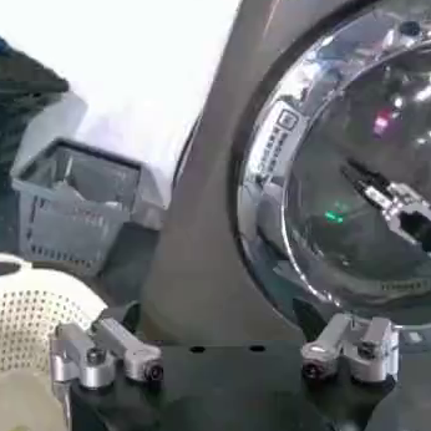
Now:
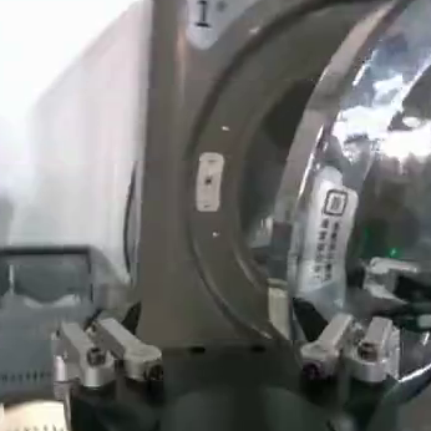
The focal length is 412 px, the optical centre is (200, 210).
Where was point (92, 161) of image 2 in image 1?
[169, 84]
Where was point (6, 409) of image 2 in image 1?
[33, 268]
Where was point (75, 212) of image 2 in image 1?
[140, 128]
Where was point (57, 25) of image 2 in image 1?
out of view
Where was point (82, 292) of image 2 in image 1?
[125, 202]
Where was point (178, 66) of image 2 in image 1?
[270, 9]
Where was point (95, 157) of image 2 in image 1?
[173, 81]
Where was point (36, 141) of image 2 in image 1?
[124, 50]
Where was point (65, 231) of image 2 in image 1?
[126, 142]
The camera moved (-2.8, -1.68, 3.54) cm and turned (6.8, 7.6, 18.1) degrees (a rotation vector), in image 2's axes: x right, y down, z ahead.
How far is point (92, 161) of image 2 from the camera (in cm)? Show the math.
In image 1: (169, 84)
Lens distortion: small
Corrected for the turn = (169, 84) rotated by (-6.8, -7.6, -18.1) degrees = (85, 157)
Shift in x = 85 − 92 = -7 px, too small to triangulate
Depth by eye ≈ 118.4 cm
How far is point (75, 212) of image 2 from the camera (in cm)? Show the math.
In image 1: (140, 128)
Lens distortion: small
Corrected for the turn = (140, 128) rotated by (-6.8, -7.6, -18.1) degrees = (69, 207)
Shift in x = 69 − 75 = -6 px, too small to triangulate
Depth by eye ≈ 122.1 cm
